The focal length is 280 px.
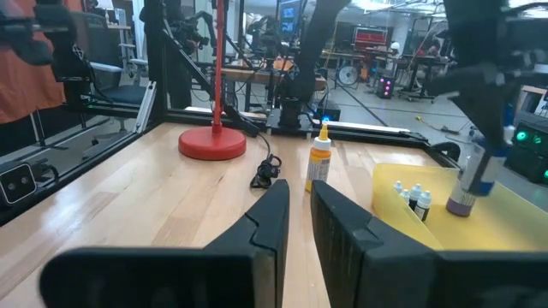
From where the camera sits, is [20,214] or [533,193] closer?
[20,214]

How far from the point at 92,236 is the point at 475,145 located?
524mm

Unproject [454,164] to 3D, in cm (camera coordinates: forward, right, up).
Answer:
(63.4, 41.3, -2.2)

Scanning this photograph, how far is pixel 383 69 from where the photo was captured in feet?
12.995

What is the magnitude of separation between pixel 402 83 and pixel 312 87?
12.604 feet

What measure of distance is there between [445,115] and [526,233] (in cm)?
377.4

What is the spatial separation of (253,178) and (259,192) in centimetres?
4.6

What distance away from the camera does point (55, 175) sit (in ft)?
1.395

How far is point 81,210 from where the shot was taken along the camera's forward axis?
375 millimetres

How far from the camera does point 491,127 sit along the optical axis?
0.357 metres

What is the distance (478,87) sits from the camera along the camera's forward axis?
0.321 m

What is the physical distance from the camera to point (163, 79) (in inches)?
28.97

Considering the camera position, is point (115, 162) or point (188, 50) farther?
point (188, 50)

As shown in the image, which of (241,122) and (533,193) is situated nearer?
(241,122)

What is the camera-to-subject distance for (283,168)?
562mm

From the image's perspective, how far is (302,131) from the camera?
749mm

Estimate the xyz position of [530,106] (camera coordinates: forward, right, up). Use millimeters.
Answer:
(2780, 2583, 492)

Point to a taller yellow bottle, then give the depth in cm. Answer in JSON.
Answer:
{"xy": [319, 158], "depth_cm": 43.9}
